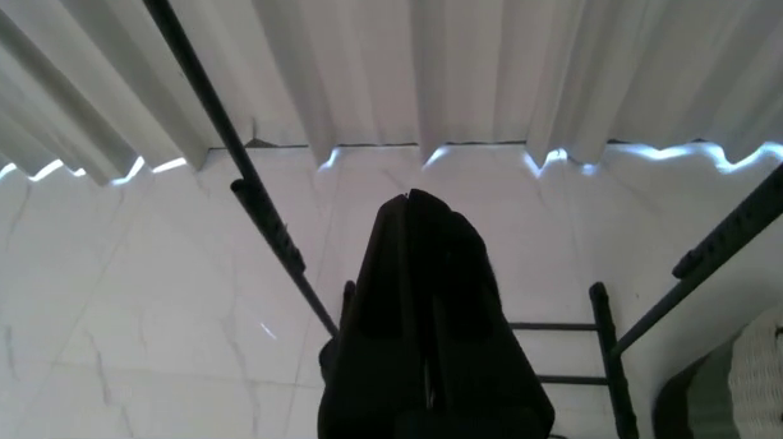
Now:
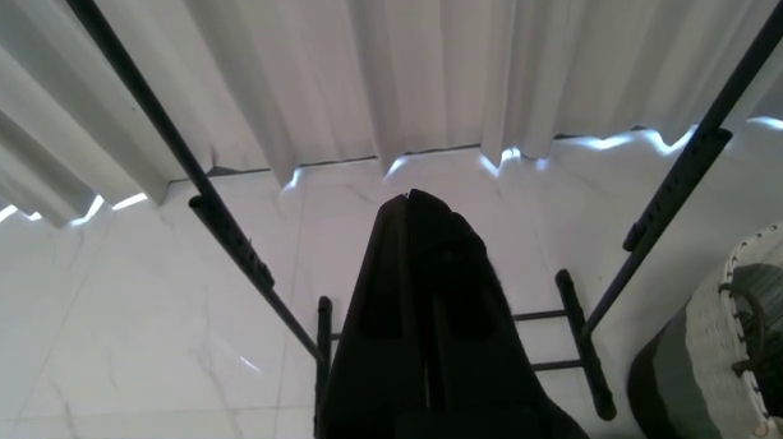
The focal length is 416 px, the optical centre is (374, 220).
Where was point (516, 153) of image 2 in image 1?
[563, 155]
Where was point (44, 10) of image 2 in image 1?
out of view
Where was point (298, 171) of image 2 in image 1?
[336, 151]
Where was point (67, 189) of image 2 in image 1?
[112, 149]
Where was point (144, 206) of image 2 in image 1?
[183, 170]
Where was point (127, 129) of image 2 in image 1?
[173, 95]
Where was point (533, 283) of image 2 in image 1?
[563, 293]
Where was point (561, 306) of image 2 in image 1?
[592, 321]
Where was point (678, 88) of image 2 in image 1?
[753, 102]
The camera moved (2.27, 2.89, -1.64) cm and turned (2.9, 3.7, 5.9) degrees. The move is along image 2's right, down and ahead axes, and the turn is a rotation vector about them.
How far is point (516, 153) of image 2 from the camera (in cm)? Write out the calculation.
Match in image 1: (563, 155)
Lens distortion: small
Without the rotation = (563, 155) rotated by (-2.9, -3.7, -5.9) degrees = (524, 161)
Shift in x = 524 − 516 = 8 px, too small to triangulate
Depth by eye ≈ 154.2 cm
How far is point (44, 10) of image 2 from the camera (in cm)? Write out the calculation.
Match in image 1: out of view, so can't triangulate
Depth by eye ≈ 111.6 cm
